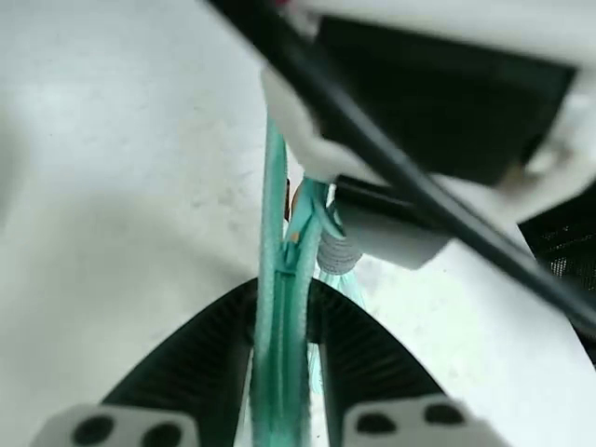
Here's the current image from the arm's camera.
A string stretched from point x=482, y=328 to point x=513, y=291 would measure 62 mm.
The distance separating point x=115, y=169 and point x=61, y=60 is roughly 87 mm.
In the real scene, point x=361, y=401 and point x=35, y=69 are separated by 311 mm, point to point.
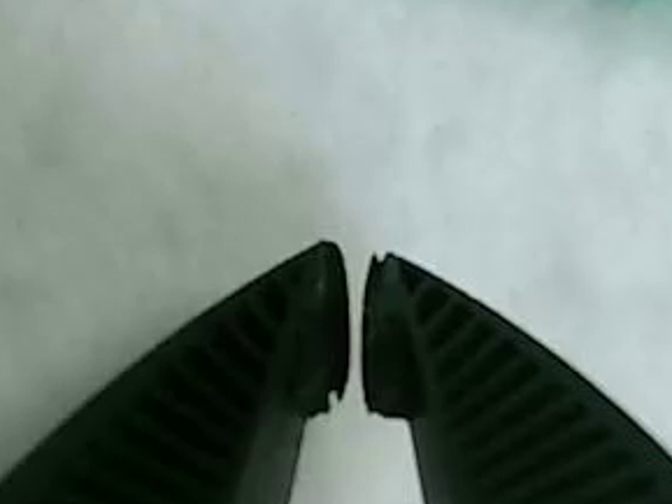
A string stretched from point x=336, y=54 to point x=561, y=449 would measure 73 mm.
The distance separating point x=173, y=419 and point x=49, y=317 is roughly 48 mm.
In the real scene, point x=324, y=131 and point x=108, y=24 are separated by 34 mm, point to point.
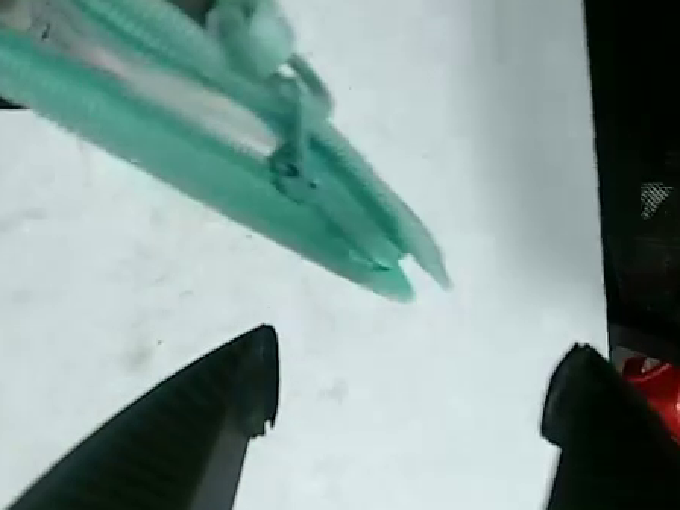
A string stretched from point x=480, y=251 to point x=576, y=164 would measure 116 mm.
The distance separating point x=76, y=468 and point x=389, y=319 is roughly 332 mm.
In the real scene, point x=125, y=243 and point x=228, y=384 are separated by 213 mm, point to point.
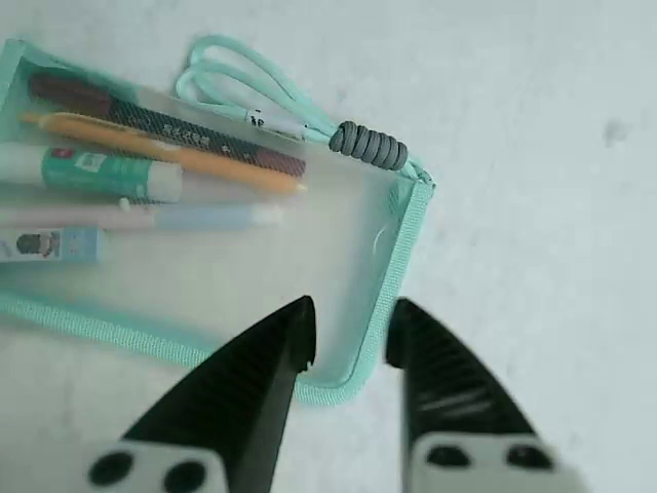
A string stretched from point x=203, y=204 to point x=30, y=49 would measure 119 mm.
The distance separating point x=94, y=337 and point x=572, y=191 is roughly 279 mm.
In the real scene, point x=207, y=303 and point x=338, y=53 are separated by 157 mm, point to point.
